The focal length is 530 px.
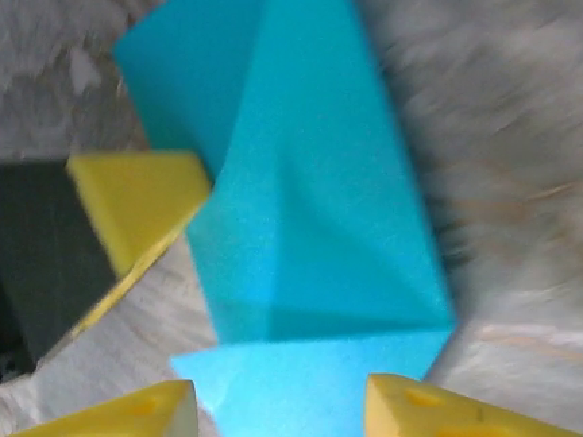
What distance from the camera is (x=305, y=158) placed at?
0.438 ft

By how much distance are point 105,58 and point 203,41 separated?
5.7 cm

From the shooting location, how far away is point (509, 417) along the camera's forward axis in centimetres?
7.5

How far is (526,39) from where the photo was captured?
9.3cm

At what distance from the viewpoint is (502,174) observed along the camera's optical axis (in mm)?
104

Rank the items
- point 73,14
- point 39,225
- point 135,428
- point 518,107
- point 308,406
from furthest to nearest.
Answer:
point 73,14
point 308,406
point 39,225
point 518,107
point 135,428

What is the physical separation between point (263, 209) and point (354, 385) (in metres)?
0.055

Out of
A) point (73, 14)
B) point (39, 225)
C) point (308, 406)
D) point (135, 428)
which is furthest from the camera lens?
point (73, 14)

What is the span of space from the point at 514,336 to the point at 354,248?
0.041 metres

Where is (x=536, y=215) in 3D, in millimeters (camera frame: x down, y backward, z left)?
(-1, -102, -47)

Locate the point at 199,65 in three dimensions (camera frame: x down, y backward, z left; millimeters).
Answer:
(-44, -150, 27)

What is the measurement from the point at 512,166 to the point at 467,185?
1.0 cm

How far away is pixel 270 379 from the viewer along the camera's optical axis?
0.172 metres

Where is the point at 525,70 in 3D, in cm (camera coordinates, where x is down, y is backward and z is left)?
(-2.7, -9.5, -4.2)

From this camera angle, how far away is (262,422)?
18.2 cm

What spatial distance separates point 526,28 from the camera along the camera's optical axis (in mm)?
93

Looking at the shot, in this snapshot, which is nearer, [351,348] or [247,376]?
[351,348]

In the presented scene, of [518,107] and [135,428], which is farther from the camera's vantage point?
[518,107]

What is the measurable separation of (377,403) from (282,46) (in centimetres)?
8.5

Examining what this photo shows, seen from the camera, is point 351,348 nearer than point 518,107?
No

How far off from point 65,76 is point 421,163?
0.517ft

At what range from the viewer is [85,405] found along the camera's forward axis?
310 millimetres

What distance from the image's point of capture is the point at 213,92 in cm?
14.9
